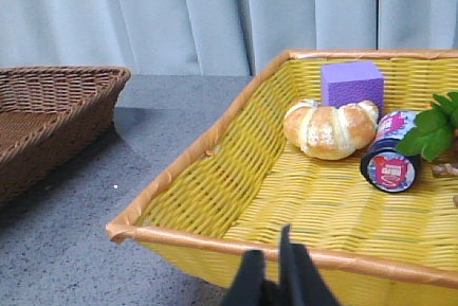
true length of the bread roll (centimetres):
9.3
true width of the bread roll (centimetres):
5.2
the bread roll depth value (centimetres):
49.7
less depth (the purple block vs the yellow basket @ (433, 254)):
yellow basket
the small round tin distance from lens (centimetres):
45.2
